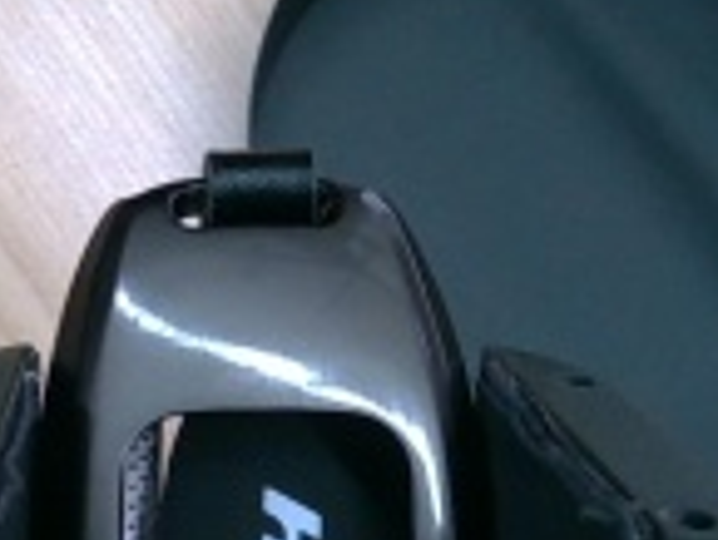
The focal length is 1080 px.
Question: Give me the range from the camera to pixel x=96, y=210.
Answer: 9.3 inches.

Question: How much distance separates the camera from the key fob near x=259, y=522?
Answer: 3.2 inches.

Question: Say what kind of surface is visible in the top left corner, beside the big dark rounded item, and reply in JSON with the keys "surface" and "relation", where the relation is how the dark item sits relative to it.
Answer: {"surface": "light wood-grain surface", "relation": "on"}

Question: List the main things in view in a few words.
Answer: shiny grey key fob case with black loop, dark rounded tray or mat, pale wooden surface, gripper fingers

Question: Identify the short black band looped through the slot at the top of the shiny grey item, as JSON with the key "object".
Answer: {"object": "black leather-like strap loop"}

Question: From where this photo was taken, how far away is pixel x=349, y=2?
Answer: 10.2 inches.

